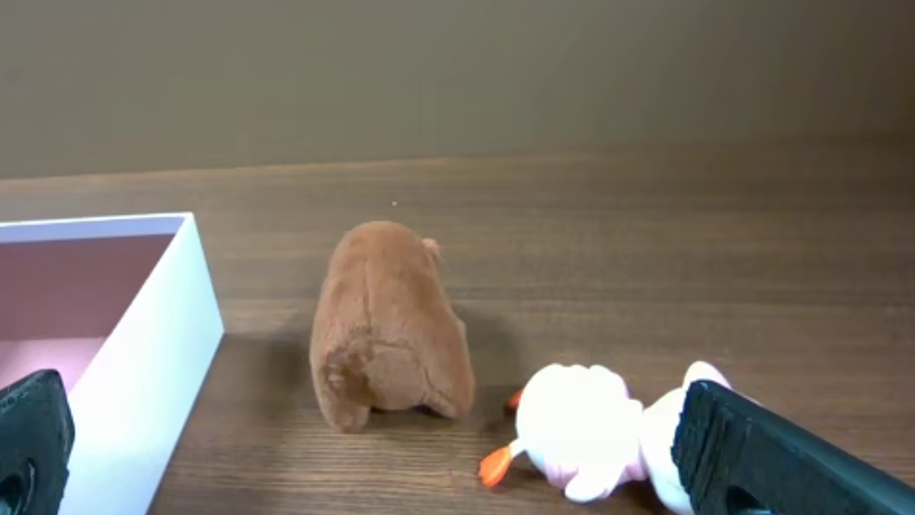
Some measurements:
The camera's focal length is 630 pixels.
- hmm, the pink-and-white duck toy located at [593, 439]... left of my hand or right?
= right
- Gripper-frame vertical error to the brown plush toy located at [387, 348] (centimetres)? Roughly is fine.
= down: 13
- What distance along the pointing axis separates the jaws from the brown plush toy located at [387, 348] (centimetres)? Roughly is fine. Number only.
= 17
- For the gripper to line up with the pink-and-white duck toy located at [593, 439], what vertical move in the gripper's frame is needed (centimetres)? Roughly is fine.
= down: 14
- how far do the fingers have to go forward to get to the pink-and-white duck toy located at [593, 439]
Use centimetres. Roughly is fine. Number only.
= 12
